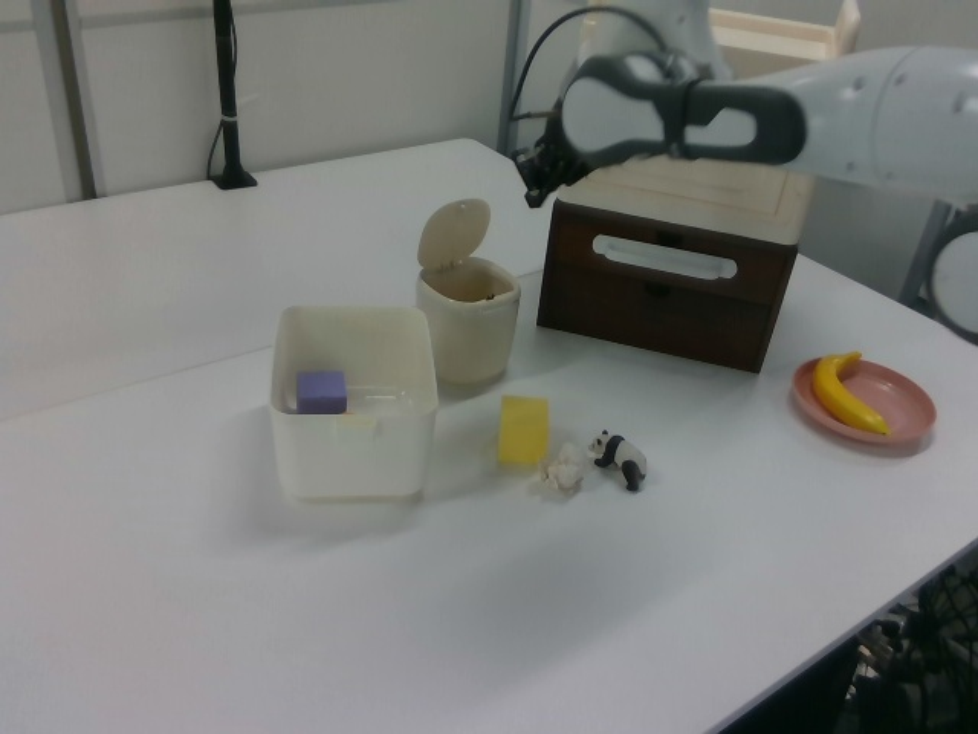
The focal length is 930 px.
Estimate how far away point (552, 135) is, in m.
1.053
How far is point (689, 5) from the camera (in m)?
0.875
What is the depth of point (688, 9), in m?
0.875
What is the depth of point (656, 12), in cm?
88.0
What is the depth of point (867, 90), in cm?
69.5
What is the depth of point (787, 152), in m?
0.735
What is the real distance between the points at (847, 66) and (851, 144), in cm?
6.1
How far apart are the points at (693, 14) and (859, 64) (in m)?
0.216
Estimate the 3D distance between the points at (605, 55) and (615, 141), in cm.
14.2
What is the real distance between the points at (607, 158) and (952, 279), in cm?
35.1
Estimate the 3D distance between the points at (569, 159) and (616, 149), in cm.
25.5
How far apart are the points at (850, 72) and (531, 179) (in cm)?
45.8
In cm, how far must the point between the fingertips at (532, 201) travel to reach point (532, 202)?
1.5
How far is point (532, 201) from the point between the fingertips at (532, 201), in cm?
1.6
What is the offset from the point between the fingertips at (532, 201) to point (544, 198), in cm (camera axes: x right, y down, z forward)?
1.4, 0.0, -2.0
